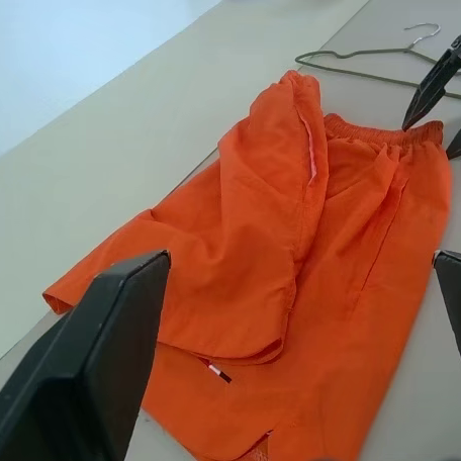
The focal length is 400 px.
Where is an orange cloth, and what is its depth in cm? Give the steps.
Location: (302, 240)
Endpoints: (156, 418), (444, 153)
Size in pixels = sqrt((444 - 156)^2 + (418 - 153)^2) = 391 px
Real size ≈ 33.5 cm
Distance = focal length * real size / size in pixels = 400 * 33.5 / 391 = 34.3 cm
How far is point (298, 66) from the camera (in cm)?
61.8
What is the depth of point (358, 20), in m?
0.687
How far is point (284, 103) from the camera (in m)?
0.434
